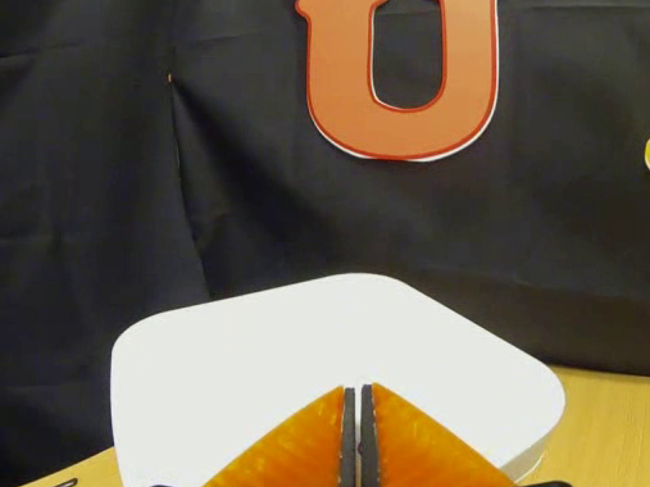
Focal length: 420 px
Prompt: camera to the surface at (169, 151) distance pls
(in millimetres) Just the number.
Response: 688

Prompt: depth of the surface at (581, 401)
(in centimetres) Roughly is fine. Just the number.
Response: 42

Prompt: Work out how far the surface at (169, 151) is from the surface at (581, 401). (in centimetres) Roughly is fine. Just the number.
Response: 79

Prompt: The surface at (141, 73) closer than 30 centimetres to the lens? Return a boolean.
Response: False

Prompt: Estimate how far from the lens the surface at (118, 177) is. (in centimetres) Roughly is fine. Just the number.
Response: 64

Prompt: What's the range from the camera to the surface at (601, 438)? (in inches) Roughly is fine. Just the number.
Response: 14

